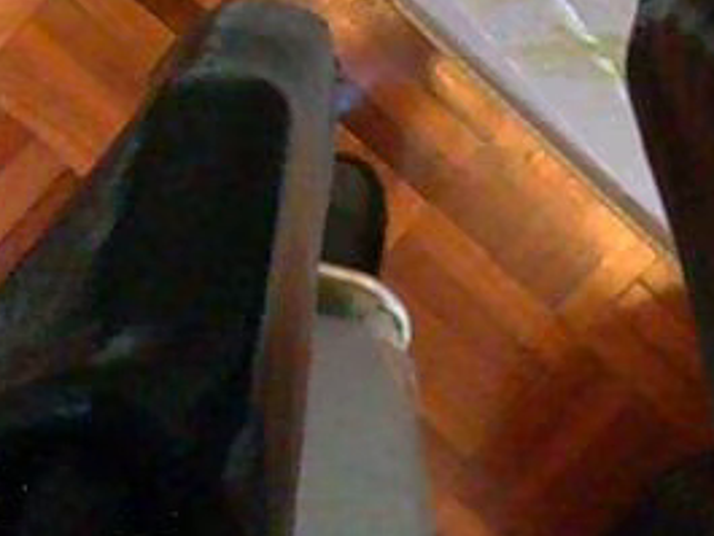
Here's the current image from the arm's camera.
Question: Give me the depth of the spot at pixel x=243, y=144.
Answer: Close to 69 millimeters.

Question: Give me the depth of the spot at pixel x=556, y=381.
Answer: Close to 705 millimeters.

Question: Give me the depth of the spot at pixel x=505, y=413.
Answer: Close to 712 millimeters.

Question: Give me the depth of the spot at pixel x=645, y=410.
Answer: Close to 706 millimeters.

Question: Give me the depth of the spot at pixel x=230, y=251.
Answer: Close to 64 millimeters.

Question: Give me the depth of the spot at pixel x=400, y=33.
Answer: Close to 645 millimeters.

